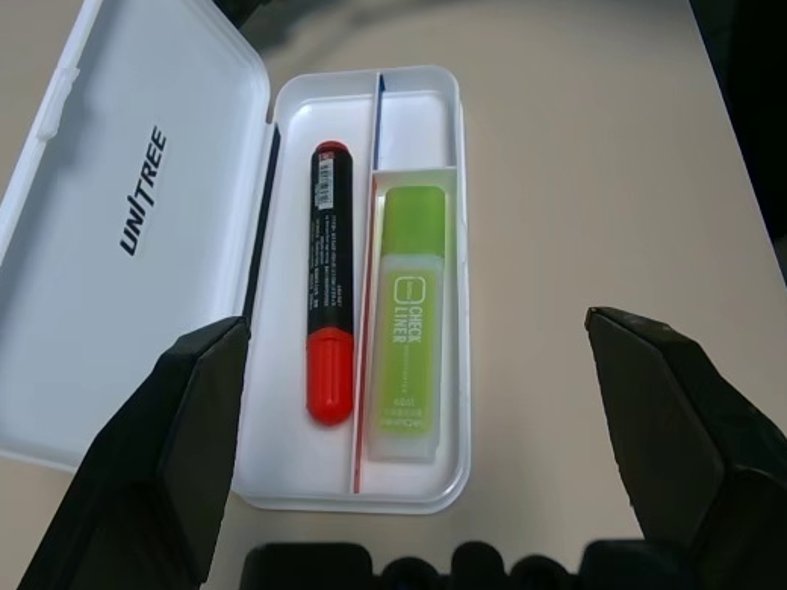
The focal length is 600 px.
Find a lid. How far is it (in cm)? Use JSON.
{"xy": [118, 250], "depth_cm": 18.9}
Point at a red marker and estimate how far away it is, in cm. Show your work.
Pixel: (330, 347)
Edges: (309, 282), (351, 282)
Apparent size = 351 - 309 = 42 px
Real size ≈ 1.6 cm
Distance from the camera = focal length × real size / apparent size = 600 × 1.6 / 42 = 22.9 cm
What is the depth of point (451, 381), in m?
0.214
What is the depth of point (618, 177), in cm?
25.1
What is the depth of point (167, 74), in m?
0.220
